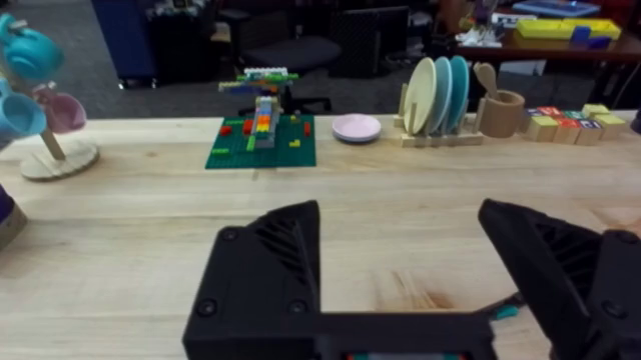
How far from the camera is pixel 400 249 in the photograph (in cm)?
39.7

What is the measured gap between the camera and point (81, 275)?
375 millimetres

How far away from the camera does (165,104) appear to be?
2.87 m

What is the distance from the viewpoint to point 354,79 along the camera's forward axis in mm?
3257

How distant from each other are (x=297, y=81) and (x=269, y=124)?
9.242 ft

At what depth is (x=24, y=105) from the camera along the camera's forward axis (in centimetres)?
43.6

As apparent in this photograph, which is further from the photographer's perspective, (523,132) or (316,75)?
(316,75)

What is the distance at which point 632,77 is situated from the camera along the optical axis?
6.101 feet

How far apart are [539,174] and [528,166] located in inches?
0.83

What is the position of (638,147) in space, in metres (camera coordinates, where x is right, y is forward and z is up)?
(0.493, 0.560, 0.056)

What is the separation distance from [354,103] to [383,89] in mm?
385

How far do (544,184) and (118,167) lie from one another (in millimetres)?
601

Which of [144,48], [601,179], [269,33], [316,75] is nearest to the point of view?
[601,179]

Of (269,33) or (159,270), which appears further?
(269,33)

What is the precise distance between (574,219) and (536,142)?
185mm

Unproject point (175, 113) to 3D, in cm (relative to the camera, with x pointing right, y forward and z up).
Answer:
(-106.5, 273.8, 52.7)

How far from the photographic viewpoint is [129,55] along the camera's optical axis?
2.96 metres

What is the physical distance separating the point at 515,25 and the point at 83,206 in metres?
1.59

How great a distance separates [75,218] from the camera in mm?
446

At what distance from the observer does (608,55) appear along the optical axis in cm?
128.4

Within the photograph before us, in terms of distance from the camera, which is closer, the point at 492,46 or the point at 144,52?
the point at 492,46

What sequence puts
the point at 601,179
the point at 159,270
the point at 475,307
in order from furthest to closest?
the point at 601,179 → the point at 159,270 → the point at 475,307

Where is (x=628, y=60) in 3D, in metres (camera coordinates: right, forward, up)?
(1.088, 1.277, 0.432)
